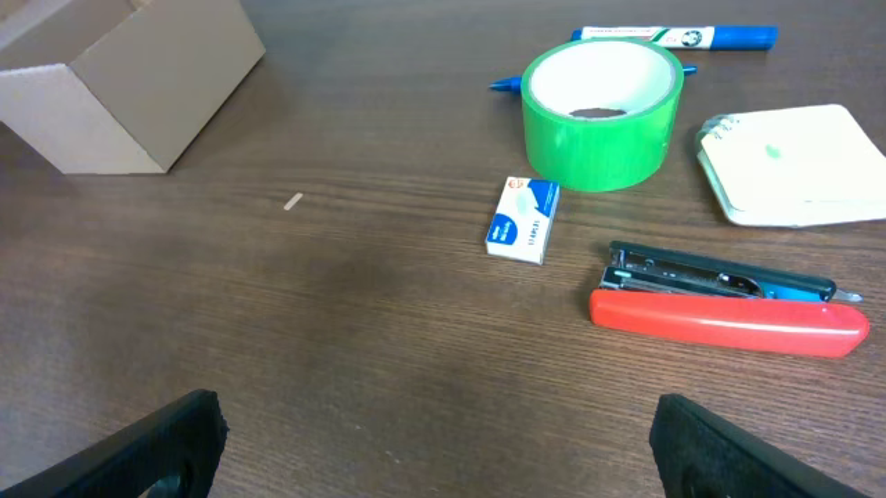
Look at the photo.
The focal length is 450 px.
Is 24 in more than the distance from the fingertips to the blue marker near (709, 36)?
Yep.
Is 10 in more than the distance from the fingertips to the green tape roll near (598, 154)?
Yep.
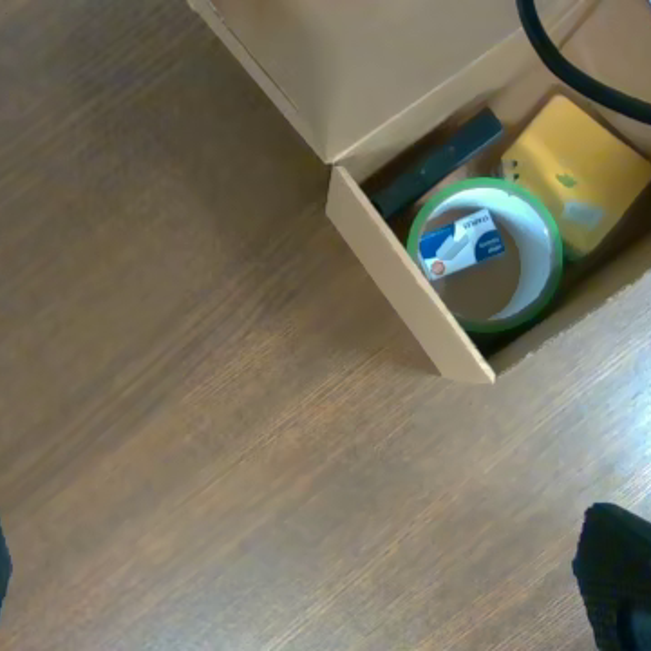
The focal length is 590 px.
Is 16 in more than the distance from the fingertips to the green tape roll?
Yep.
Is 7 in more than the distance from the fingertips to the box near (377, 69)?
Nope.
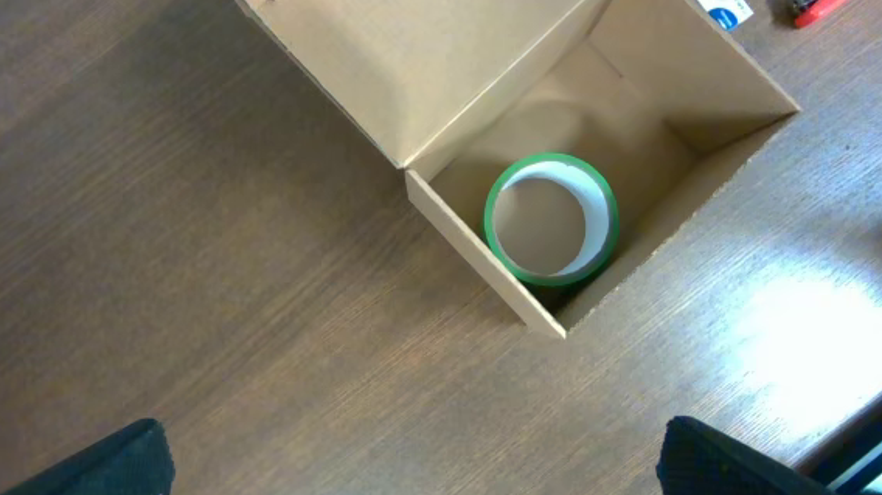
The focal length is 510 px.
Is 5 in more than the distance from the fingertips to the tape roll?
Nope.
